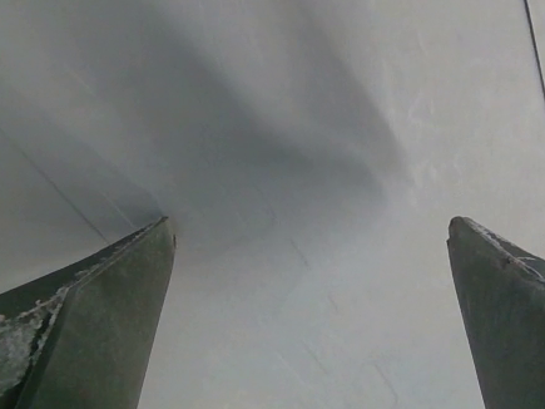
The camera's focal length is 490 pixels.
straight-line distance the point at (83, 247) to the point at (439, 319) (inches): 5.8
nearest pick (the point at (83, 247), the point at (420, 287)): point at (83, 247)
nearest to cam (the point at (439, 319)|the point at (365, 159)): point at (365, 159)
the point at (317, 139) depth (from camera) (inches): 6.1
